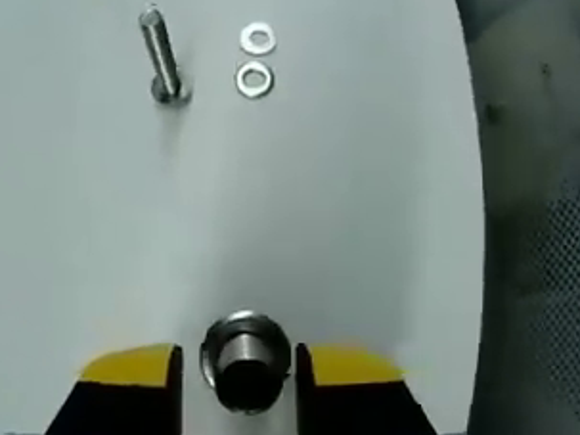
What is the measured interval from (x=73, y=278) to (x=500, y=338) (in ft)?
0.735

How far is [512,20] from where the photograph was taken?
210mm

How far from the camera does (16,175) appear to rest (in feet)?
0.561

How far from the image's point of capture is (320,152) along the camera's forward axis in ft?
0.630

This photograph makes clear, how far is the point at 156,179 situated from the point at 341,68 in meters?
0.111

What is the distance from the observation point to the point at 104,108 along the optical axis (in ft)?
0.600

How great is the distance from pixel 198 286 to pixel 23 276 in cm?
8.7

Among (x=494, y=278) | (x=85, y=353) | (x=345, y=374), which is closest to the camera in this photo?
(x=345, y=374)

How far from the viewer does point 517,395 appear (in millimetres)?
180

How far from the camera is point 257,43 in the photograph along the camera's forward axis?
7.81 inches

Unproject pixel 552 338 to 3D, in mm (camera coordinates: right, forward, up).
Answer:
(139, 174, -67)

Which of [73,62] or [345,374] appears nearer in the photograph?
[345,374]

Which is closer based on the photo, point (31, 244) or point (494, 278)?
point (31, 244)

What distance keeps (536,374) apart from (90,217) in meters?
0.242

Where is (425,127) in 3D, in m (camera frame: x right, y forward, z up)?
(0.073, 0.201, 0.045)

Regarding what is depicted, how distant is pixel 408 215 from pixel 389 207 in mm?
11

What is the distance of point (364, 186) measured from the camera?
19.2 centimetres

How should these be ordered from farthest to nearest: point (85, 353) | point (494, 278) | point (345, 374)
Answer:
1. point (494, 278)
2. point (85, 353)
3. point (345, 374)

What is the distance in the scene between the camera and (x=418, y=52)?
209 mm

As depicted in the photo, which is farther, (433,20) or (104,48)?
(433,20)

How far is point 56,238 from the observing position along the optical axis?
0.555ft

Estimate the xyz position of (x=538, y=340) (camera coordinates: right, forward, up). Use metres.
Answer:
(0.135, 0.180, -0.069)

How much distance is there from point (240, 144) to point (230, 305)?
0.075 metres
